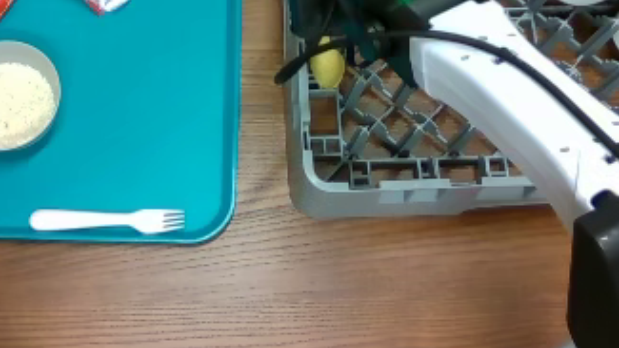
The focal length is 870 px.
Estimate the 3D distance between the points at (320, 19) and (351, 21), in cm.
14.9
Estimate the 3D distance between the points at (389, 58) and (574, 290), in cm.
21.0
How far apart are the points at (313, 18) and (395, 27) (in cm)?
19.0
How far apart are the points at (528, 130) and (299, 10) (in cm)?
30.4
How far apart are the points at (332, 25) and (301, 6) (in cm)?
3.3
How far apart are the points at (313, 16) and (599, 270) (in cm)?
38.3
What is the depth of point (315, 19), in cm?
77.6
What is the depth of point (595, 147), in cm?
47.5
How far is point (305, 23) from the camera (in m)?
0.775
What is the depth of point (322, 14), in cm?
77.6
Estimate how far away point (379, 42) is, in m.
0.605
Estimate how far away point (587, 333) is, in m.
0.483
